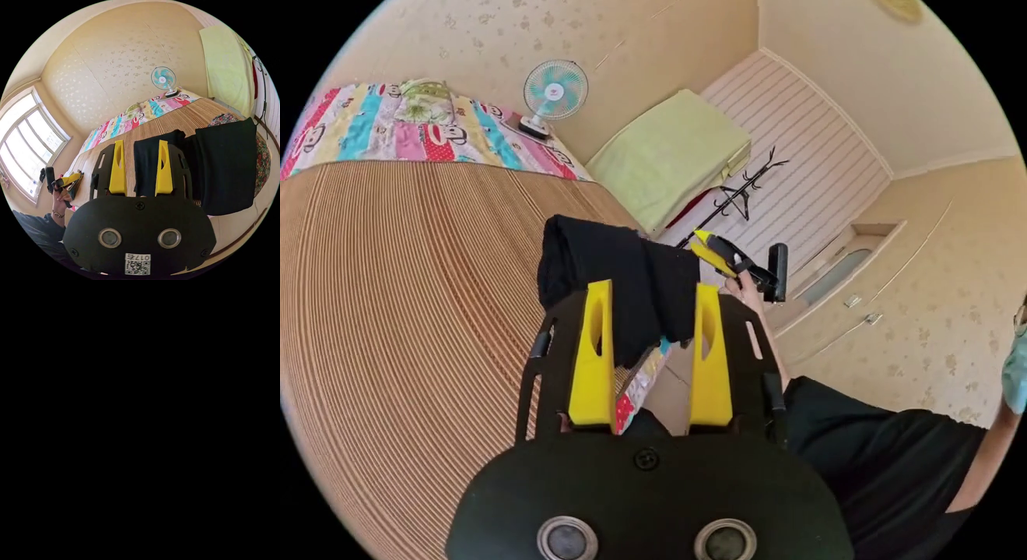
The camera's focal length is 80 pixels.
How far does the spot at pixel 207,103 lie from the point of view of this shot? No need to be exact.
~57 cm
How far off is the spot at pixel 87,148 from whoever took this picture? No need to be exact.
~127 cm
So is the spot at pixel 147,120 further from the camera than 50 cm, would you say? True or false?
True
